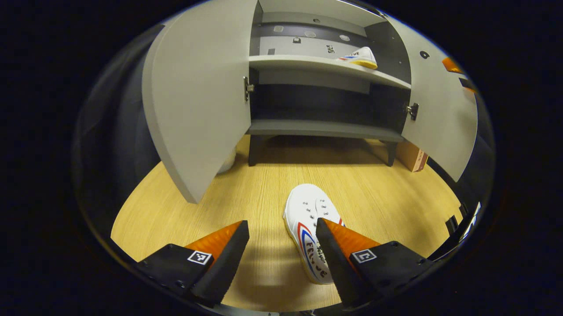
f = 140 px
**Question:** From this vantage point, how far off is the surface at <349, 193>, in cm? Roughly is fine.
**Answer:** 31 centimetres.

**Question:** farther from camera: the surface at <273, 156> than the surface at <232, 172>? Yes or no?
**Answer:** Yes.

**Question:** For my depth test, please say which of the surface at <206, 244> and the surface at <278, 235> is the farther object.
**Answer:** The surface at <278, 235>.

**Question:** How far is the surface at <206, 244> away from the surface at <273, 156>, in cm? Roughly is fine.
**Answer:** 37 centimetres.

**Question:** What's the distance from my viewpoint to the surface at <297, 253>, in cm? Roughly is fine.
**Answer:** 19 centimetres.

